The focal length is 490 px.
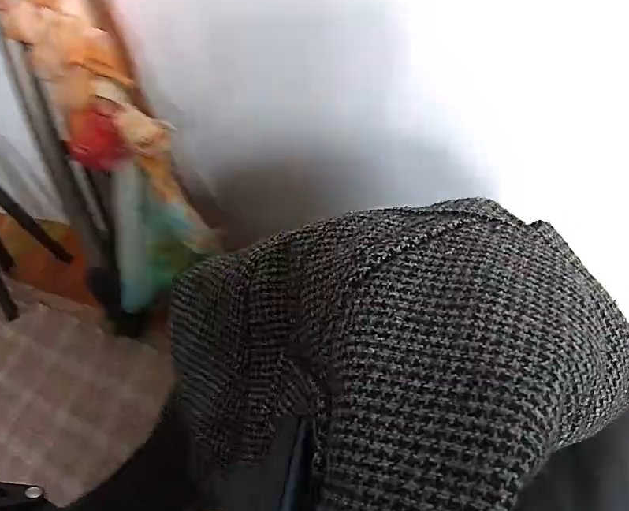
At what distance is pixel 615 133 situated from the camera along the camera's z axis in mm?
174

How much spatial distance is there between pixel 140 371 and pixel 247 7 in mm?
253

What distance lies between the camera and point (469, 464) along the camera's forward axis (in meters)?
0.078

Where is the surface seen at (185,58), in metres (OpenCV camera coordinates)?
(-0.069, -0.107, 0.240)

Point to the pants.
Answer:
(411, 413)

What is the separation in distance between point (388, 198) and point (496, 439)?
0.629ft

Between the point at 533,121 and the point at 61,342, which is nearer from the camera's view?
the point at 533,121

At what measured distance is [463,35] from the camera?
0.178 meters

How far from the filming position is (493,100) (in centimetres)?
19.2

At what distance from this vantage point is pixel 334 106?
230 millimetres

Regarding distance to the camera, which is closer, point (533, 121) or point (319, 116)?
point (533, 121)

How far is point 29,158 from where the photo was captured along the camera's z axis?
39.4cm

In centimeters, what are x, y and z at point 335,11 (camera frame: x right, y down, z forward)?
(0.7, -10.6, 19.1)

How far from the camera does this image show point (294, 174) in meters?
0.276

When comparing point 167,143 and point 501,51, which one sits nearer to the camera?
point 501,51

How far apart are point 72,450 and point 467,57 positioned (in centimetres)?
34.1

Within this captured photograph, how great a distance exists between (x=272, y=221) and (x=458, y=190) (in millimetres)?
127

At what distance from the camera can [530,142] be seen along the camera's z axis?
0.651 feet
